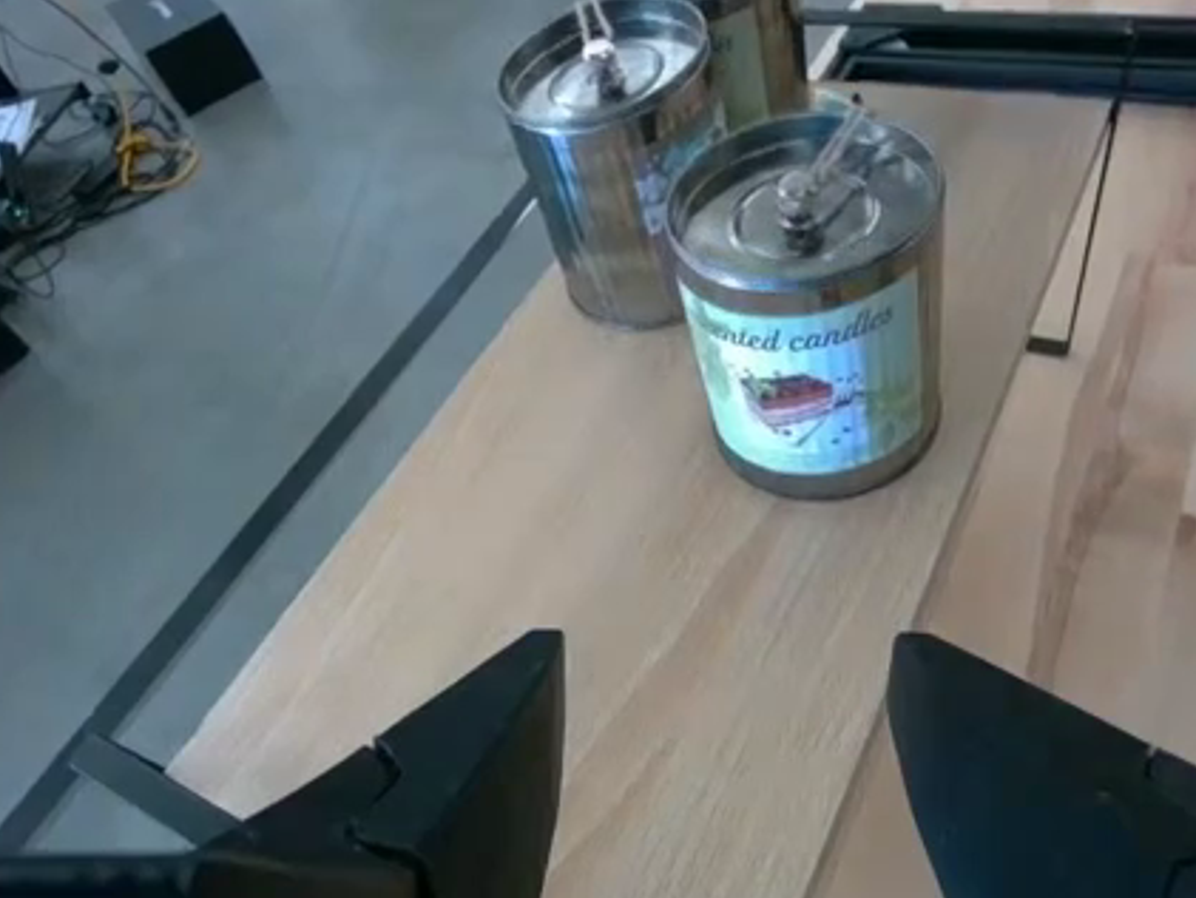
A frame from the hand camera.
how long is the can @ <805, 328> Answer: Best guess, 11.7 centimetres.
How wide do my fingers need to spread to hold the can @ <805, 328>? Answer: 7.4 centimetres
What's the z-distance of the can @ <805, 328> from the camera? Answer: Roughly 24.9 centimetres.
